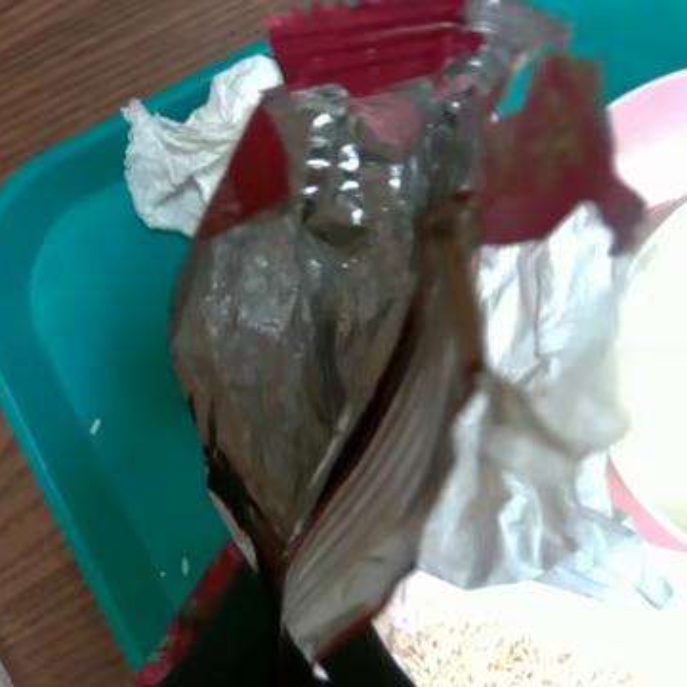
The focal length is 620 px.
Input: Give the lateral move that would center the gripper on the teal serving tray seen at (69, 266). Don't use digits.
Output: Left by seven centimetres
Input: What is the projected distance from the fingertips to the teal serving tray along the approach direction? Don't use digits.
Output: Twelve centimetres
